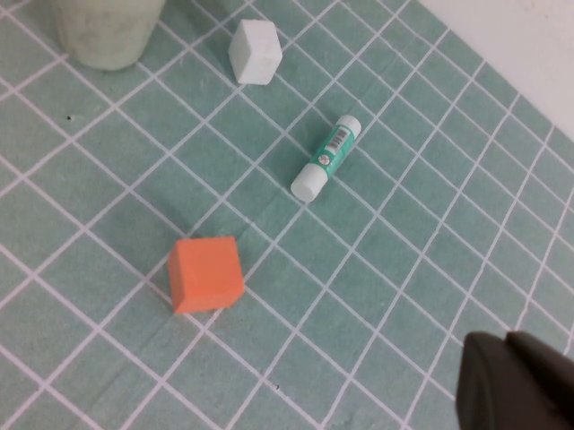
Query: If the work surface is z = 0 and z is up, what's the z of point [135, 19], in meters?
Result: about 0.062 m
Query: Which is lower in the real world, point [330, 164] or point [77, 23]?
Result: point [330, 164]
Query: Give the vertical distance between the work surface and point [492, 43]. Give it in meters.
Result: about 0.016 m
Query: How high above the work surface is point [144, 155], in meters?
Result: about 0.000 m
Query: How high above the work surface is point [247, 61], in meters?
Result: about 0.027 m
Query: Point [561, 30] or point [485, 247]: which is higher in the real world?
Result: point [561, 30]
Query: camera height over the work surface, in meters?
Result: about 0.331 m
